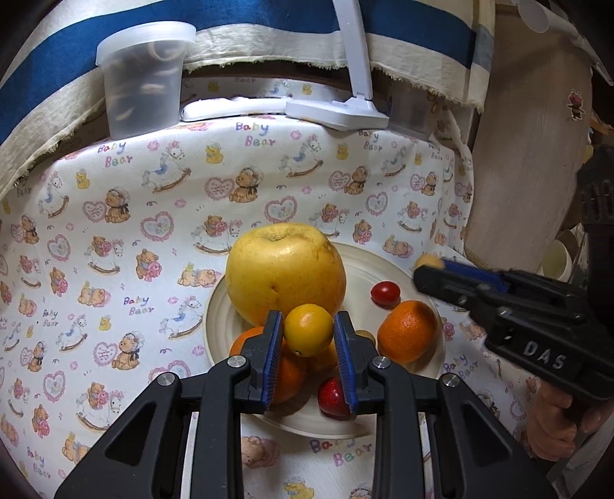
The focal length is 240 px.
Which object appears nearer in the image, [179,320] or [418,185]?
[179,320]

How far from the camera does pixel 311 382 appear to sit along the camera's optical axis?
5.93 inches

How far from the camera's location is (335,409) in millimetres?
115

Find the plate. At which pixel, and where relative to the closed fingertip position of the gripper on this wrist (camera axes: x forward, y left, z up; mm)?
(388, 265), offset (109, -87, 25)

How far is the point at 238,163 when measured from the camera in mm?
200

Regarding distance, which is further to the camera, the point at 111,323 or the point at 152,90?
the point at 111,323

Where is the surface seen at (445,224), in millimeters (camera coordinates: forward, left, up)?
(374, -254, 58)

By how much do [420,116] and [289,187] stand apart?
225mm

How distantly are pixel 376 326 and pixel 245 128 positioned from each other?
214mm

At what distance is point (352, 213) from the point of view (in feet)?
0.964

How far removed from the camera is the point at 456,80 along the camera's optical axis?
0.584 ft

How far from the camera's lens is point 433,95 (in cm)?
23.2

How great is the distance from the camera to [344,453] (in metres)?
0.112

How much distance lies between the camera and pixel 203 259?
0.768 feet

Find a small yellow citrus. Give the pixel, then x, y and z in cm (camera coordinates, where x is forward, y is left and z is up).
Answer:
(308,329), at (11.5, -0.1, -3.7)

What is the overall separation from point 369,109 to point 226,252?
0.254m

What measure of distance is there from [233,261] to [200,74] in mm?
264

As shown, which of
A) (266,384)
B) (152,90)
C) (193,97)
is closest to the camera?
(266,384)

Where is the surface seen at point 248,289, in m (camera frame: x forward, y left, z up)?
(0.145, 0.037, -0.021)
